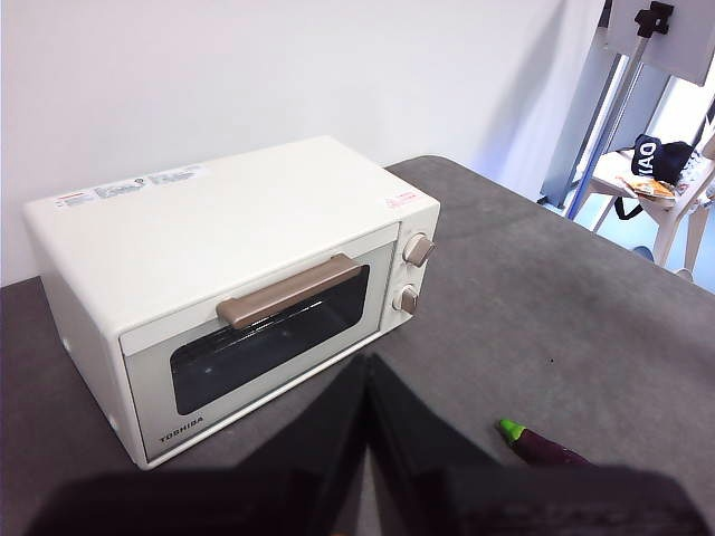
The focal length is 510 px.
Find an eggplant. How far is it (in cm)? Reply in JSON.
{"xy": [539, 446], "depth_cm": 53.3}
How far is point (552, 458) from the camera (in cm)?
52.3
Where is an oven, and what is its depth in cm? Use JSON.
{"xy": [236, 280], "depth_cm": 41.4}
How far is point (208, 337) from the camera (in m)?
0.428
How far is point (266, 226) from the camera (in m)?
0.482
